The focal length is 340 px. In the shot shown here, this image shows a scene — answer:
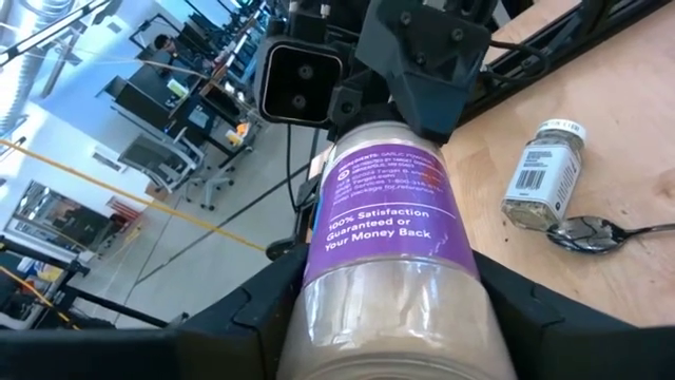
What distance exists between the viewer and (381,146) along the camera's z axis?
0.107m

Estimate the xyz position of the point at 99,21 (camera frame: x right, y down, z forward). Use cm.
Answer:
(-319.3, -227.8, 448.3)

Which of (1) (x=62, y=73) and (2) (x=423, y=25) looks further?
(1) (x=62, y=73)

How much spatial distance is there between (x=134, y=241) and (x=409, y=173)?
642.9 centimetres

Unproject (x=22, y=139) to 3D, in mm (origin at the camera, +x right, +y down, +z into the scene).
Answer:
(-4317, -727, 4595)

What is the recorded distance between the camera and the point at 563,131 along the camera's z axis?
1.069 ft

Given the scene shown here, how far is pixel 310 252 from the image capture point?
88mm

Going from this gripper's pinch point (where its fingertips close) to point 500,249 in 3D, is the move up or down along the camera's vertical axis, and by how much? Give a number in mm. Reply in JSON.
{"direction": "down", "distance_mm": 39}

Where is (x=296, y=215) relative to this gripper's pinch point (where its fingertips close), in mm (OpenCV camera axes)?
(-93, 24, 548)

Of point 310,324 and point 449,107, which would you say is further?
point 449,107

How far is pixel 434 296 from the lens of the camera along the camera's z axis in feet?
0.216

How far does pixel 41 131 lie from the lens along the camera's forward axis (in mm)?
4621

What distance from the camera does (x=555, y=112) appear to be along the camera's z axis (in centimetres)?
39.4

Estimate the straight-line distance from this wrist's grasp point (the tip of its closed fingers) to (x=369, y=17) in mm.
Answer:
105

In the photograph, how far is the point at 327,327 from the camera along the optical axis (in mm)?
65

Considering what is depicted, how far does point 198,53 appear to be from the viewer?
4.365 m

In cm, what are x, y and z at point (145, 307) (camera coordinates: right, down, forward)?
(-212.7, 124.5, 369.0)

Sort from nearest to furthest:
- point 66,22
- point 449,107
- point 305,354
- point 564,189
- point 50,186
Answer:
point 305,354 < point 449,107 < point 564,189 < point 66,22 < point 50,186

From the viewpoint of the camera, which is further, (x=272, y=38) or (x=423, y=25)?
(x=272, y=38)

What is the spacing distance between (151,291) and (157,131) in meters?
1.834

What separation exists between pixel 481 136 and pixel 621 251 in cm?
22.4

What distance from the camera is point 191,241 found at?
12.770 ft

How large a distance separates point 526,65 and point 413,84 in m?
0.390

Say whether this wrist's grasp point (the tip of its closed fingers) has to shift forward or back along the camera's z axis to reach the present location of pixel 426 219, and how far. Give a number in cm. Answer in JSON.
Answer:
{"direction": "back", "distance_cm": 2.7}

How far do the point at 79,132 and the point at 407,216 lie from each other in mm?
5957

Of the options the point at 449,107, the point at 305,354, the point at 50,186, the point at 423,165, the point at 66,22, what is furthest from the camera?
the point at 50,186

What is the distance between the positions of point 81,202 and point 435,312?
641.3 cm
